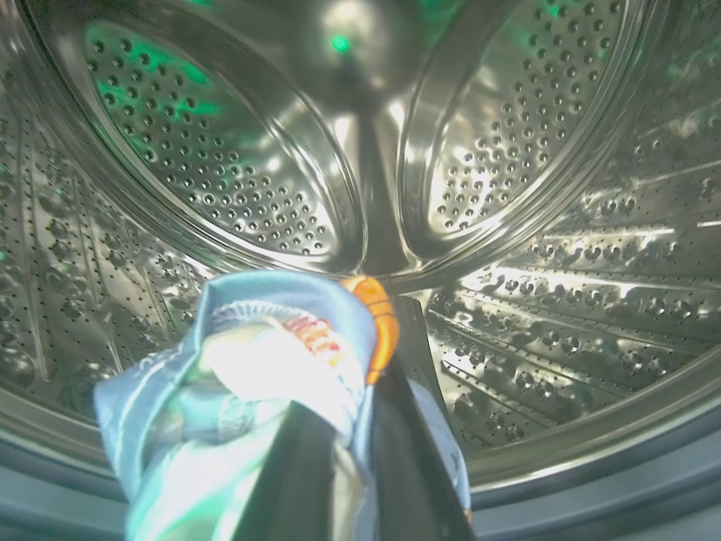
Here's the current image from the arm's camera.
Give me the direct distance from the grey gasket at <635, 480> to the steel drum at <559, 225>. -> Around 0.254 meters, point to point.
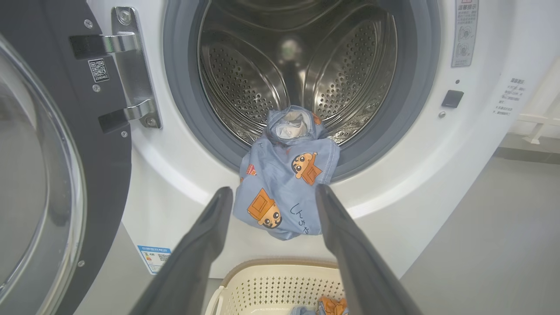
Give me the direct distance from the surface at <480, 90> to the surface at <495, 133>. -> Around 0.071 meters, point to point.
